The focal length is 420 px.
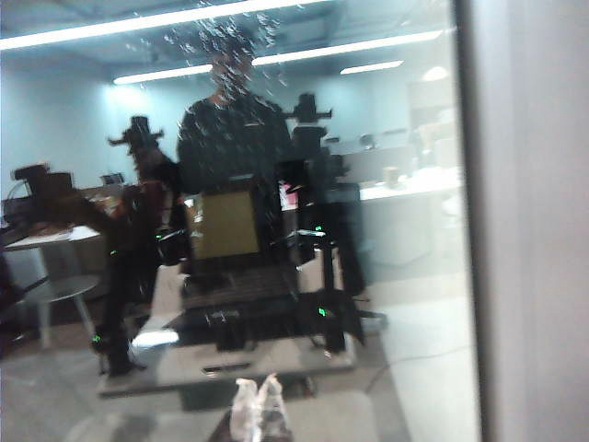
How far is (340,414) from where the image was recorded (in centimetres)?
94.8

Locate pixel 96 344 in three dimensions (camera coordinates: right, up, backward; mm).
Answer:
(-566, -348, -1171)

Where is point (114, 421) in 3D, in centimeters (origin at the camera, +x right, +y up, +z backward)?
(-46.4, -50.5, -105.4)

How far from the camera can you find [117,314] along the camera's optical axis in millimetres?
1220

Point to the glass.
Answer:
[368, 110]

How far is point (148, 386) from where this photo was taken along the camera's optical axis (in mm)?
1150

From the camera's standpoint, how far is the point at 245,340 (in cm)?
129.7

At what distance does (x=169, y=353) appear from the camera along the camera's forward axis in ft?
4.31

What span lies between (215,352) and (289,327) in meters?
0.24

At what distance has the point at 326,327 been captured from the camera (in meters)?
1.25

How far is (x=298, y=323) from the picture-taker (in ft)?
4.25

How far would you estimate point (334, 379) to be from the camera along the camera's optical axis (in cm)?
107.9
